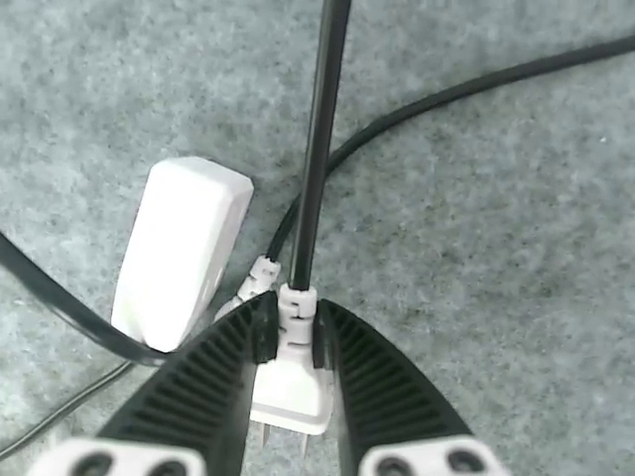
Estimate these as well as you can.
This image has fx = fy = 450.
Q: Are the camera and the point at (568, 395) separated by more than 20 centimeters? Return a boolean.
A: false
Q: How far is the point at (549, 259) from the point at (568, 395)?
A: ~4.3 centimeters
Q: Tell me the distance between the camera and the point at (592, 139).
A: ~12.3 centimeters
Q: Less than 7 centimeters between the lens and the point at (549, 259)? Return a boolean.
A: false
